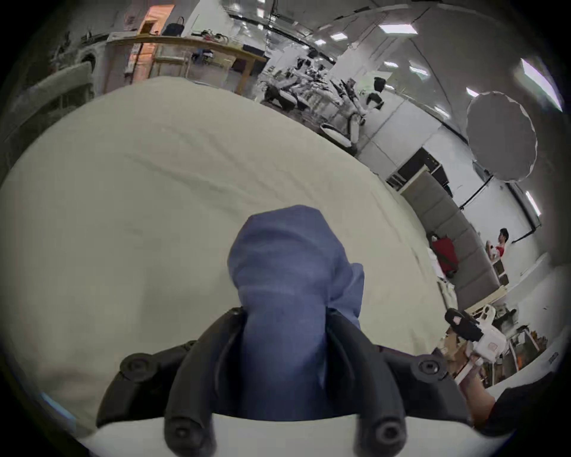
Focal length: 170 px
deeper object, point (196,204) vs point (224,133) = point (224,133)
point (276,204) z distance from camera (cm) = 30.0
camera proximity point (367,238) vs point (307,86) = point (367,238)
